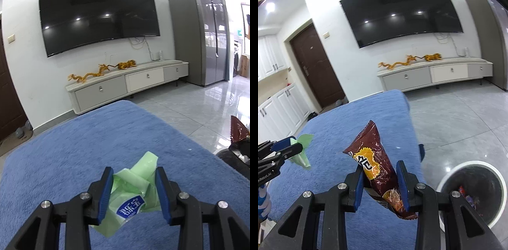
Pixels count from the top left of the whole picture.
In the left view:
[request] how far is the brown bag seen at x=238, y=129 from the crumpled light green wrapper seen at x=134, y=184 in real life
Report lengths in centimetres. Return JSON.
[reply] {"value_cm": 16}
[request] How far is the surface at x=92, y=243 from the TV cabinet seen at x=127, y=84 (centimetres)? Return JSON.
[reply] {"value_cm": 154}
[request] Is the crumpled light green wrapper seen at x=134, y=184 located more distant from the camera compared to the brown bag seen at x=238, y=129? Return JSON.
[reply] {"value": false}
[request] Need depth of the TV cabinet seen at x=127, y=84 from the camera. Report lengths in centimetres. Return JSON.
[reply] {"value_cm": 154}
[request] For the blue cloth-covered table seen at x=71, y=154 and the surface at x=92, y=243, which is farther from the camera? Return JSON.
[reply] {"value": "blue cloth-covered table seen at x=71, y=154"}
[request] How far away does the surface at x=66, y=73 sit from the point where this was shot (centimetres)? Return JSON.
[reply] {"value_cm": 138}
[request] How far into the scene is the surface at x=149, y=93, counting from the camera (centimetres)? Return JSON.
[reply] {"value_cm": 183}
